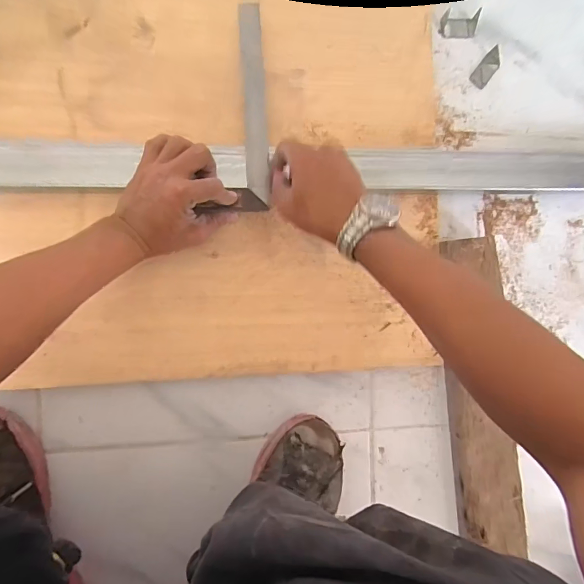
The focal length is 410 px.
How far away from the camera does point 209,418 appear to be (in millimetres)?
500

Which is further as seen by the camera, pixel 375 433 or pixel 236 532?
pixel 375 433

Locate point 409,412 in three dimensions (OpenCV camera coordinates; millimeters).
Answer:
(156, 161, 545)

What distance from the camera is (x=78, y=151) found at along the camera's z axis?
0.456 m

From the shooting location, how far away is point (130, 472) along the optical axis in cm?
49.2

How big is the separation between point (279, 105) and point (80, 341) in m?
0.368

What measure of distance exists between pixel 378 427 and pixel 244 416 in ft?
0.580

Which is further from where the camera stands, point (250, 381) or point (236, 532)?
point (250, 381)

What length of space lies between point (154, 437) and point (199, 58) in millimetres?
464

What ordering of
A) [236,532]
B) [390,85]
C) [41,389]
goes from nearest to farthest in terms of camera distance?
[236,532] < [41,389] < [390,85]

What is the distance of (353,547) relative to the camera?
22.6cm

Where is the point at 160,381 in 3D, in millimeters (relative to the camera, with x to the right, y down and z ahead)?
(-161, 110, 500)

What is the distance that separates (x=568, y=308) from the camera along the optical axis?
1.910 ft

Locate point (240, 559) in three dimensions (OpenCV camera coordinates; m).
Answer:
(-0.040, 0.204, 0.314)

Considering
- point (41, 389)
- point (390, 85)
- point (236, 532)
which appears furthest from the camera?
point (390, 85)

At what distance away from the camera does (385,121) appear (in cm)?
52.5

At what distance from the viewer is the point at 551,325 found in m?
0.579

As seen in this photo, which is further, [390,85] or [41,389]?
[390,85]

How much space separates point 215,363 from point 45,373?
0.191 meters

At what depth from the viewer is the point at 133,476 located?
0.492m

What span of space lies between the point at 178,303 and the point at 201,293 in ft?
0.093

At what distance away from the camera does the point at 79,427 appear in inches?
19.10

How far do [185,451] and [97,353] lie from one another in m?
0.158
